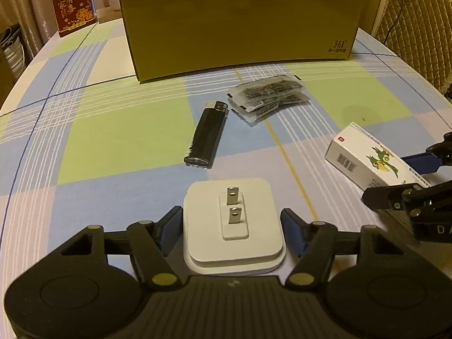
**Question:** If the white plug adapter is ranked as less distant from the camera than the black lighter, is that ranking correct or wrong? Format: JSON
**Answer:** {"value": "correct"}

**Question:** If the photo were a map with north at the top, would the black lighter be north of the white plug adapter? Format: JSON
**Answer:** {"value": "yes"}

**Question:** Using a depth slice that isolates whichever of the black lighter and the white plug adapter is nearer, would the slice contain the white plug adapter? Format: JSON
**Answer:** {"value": "yes"}

